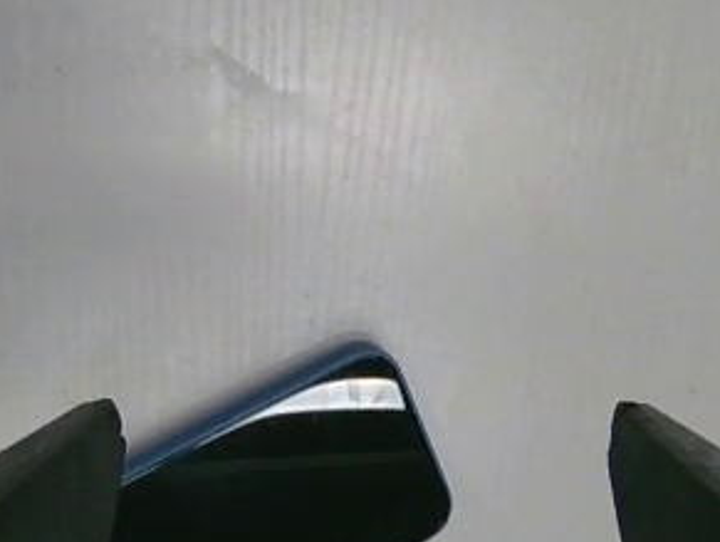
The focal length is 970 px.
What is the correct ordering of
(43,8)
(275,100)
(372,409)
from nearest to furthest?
(43,8) < (275,100) < (372,409)

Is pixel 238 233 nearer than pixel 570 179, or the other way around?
pixel 238 233

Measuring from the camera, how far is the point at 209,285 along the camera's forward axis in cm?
26.9

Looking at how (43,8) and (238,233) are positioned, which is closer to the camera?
(43,8)

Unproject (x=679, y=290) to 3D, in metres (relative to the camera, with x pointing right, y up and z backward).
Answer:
(0.105, -0.007, -0.316)

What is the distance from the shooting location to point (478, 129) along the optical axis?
282 millimetres

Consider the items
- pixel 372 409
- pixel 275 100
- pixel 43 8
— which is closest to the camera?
pixel 43 8

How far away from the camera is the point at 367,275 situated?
0.282 meters

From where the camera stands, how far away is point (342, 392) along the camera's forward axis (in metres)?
0.283

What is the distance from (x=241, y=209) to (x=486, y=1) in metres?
0.090

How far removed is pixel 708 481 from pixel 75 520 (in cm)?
7.9

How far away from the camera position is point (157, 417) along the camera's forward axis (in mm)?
273

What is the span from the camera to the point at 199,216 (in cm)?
26.4

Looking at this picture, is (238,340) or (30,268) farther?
(238,340)

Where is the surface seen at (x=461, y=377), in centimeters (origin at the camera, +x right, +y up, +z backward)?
(3.1, -3.3, -30.0)

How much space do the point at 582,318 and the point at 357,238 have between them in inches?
3.18

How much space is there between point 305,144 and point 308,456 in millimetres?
90

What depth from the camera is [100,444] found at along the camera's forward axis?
0.453 ft

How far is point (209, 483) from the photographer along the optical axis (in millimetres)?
276

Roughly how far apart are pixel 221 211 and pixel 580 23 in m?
0.117

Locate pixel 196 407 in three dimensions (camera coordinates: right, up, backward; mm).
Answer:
(-46, -39, -276)

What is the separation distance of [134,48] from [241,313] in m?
0.076

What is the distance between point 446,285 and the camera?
29.1cm
